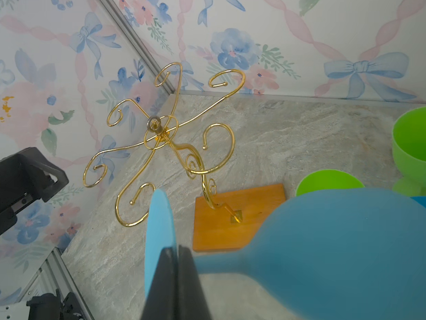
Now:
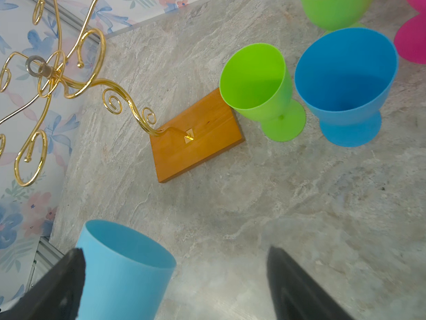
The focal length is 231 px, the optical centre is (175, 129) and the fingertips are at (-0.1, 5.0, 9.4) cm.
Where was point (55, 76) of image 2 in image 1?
[164, 135]
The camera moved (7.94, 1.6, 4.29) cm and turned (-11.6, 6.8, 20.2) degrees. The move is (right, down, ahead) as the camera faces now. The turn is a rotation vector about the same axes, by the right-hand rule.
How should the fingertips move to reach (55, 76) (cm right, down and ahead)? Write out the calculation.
Match in image 1: (164, 135)
Lens distortion: small
Without the rotation = (164, 135) rotated by (11.6, -6.8, -20.2) degrees = (131, 97)
Shift in x = 131 − 55 = 76 px
Pixels from centre = 131 − 175 = -44 px
Depth = (focal length × move right − pixels from centre × move ahead) / shift = (231 × 7.94 − (-44) × 4.29) / 76 = (1834.14 − (-188.76)) / 76 = 2022.9 / 76 = 26.6 cm
Right of the camera ≈ -13.8 cm
Down from the camera ≈ -5.7 cm
Offset = (right, down, depth) − fingertips = (-13.8, -5.7, 26.6) − (-0.1, 5.0, 9.4) = (-13.7, -10.7, 17.2) cm
If I closed now, would that point be between the fingertips? no
